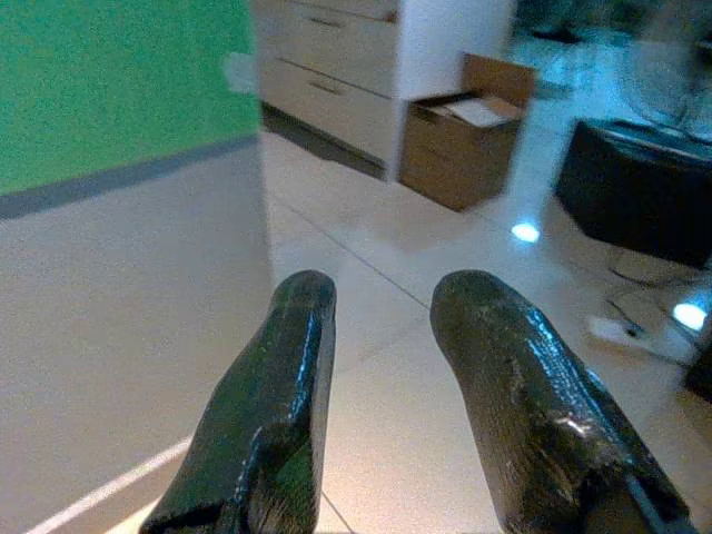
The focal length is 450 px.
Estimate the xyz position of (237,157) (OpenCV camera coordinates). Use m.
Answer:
(-0.152, -0.137, 0.577)

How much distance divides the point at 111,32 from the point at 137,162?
130mm

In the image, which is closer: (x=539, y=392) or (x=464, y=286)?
(x=539, y=392)

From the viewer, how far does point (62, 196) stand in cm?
46.8

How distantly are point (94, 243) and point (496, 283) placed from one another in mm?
537

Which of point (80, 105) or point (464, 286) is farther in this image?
point (80, 105)

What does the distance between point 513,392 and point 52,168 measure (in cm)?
51.7

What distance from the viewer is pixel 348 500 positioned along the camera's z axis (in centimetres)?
76.7

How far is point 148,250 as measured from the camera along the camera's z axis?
22.03 inches

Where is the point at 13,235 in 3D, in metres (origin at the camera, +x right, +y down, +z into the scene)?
(-0.349, -0.029, 0.457)

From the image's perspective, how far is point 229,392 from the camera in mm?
63

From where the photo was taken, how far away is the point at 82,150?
45.8 cm

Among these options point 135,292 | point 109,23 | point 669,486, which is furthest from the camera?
point 135,292

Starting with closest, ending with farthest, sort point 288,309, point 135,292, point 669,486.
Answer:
point 669,486, point 288,309, point 135,292

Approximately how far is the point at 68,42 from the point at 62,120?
0.234 feet

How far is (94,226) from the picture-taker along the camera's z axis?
50.4 cm

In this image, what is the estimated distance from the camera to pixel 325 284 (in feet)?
0.30

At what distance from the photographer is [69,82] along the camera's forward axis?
0.42 metres

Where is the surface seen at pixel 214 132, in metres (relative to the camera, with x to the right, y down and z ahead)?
(-0.170, -0.157, 0.538)

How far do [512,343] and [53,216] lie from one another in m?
0.53

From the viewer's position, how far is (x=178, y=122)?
506 mm

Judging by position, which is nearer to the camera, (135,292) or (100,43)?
(100,43)

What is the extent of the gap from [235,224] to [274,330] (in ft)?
1.89
